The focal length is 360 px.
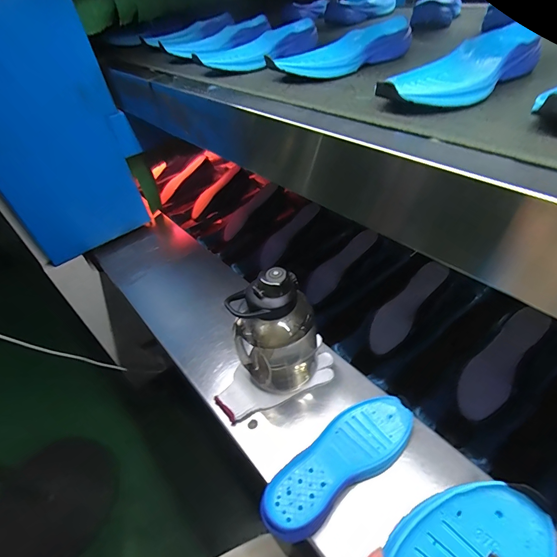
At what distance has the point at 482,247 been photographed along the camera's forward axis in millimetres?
684

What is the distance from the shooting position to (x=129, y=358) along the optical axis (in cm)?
110.9

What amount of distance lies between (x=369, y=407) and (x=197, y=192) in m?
0.88

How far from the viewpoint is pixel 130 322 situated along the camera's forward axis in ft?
3.52

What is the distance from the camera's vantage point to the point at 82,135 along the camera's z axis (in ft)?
2.45

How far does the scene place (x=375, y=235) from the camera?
82.5 centimetres

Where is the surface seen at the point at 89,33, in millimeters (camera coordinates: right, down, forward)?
(-396, -512, 762)

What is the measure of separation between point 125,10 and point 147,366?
3.115ft

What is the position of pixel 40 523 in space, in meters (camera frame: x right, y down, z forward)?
(-0.655, 0.675, 0.972)

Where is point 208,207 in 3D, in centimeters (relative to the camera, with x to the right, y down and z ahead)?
(-20.9, -21.3, 107.7)

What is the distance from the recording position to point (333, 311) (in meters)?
0.80

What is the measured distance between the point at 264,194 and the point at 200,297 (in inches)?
14.56

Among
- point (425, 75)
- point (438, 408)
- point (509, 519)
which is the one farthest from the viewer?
point (438, 408)

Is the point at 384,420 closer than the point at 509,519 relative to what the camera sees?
No

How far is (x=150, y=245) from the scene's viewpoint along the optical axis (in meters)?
0.94

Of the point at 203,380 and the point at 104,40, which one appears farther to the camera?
the point at 104,40

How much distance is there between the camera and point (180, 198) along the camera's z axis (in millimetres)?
1151

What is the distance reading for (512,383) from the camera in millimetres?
572

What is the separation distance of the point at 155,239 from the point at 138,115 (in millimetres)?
308

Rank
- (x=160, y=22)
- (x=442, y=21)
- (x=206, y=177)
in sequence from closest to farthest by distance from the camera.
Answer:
(x=442, y=21) < (x=160, y=22) < (x=206, y=177)

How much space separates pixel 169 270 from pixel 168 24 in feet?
2.06

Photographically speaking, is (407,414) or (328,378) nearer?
(407,414)

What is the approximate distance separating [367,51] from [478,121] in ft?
0.94
